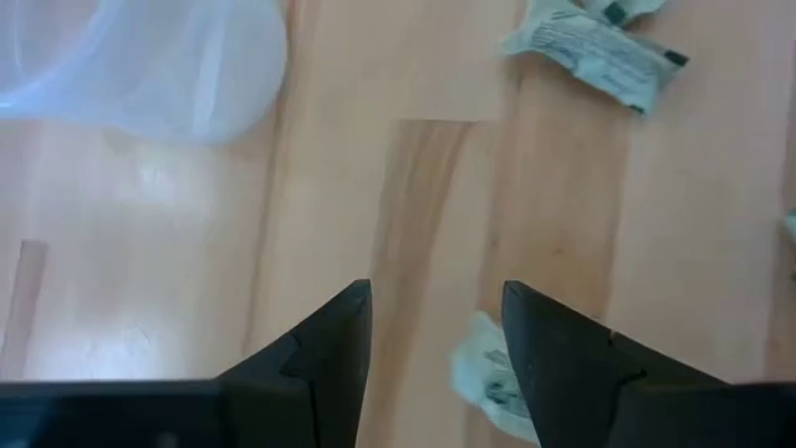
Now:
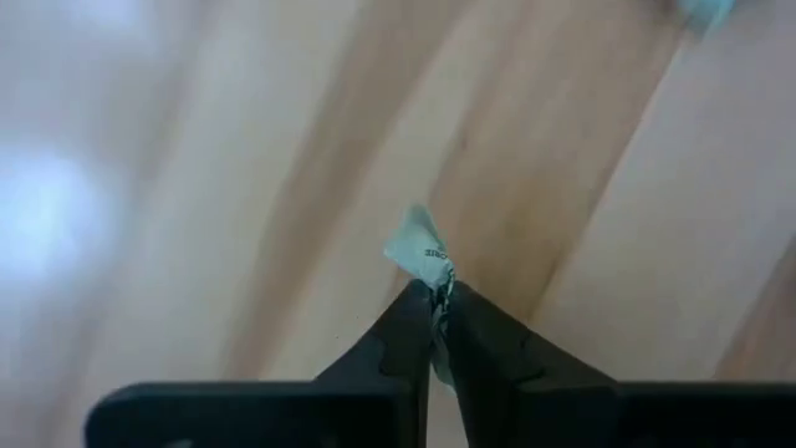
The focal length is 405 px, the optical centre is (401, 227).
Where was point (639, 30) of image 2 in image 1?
[598, 128]
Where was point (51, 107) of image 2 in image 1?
[169, 290]
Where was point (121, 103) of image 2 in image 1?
[222, 274]
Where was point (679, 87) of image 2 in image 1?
[642, 160]
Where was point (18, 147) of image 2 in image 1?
[147, 328]
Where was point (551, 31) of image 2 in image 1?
[534, 145]
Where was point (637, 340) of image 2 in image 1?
[685, 361]
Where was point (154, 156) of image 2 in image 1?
[255, 308]
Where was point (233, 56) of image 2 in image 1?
[302, 219]
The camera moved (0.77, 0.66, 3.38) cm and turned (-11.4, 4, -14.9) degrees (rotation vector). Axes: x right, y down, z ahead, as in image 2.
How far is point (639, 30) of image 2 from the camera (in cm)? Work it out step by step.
In image 1: (598, 128)
Lens distortion: small
With the camera's turn undone = (598, 128) rotated by (11.4, -4, 14.9) degrees = (604, 97)
Disparity in y = 97 - 30 = 67 px
Pixels from centre = 97 - 227 = -130 px
Depth = (focal length · move down - pixels from centre · move ahead) / disparity = (405 · 0.66 - (-130) · 3.38) / 67 = (267.3 - (-439.4)) / 67 = 706.7 / 67 = 10.5 cm
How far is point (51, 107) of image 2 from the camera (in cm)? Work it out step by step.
In image 1: (169, 290)
Lens distortion: small
With the camera's turn undone = (169, 290) rotated by (11.4, -4, 14.9) degrees = (131, 142)
Disparity in x = 131 - 51 = 80 px
Pixels from centre = 131 - 401 = -270 px
Depth = (focal length · move right - pixels from centre · move ahead) / disparity = (405 · 0.77 - (-270) · 3.38) / 80 = (311.85 - (-912.6)) / 80 = 1224.45 / 80 = 15.3 cm
